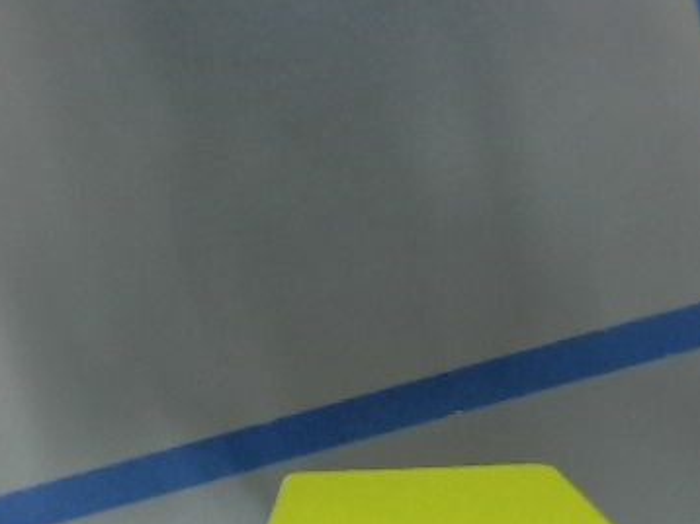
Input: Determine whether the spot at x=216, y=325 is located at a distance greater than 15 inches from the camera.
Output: No.
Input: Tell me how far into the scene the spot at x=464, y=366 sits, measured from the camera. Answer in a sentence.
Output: I'd estimate 8.1 inches.
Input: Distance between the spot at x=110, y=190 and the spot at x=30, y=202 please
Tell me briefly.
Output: Best guess: 0.7 inches.
